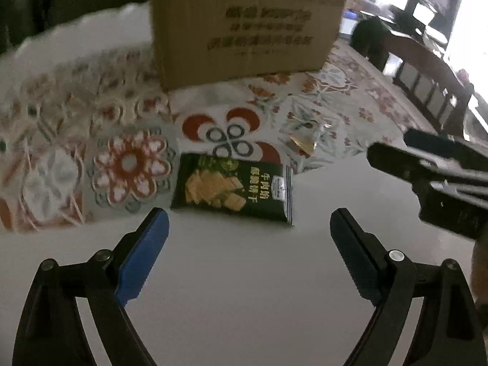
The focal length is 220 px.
viewer distance to the brown cardboard box @ (230, 14): 18.6 centimeters
the dark green cracker packet @ (210, 182) measured length: 8.8 centimeters
the dark green cracker packet @ (210, 182) z distance from camera: 15.9 centimeters
